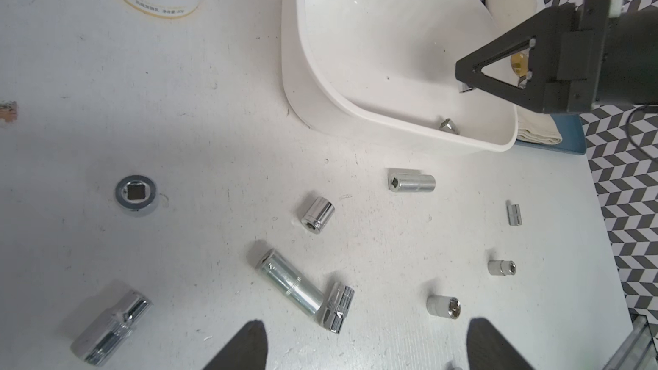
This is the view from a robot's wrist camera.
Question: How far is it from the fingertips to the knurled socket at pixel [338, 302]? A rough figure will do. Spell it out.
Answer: eleven centimetres

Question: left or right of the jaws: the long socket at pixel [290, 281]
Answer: left

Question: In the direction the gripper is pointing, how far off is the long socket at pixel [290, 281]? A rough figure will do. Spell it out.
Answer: seven centimetres

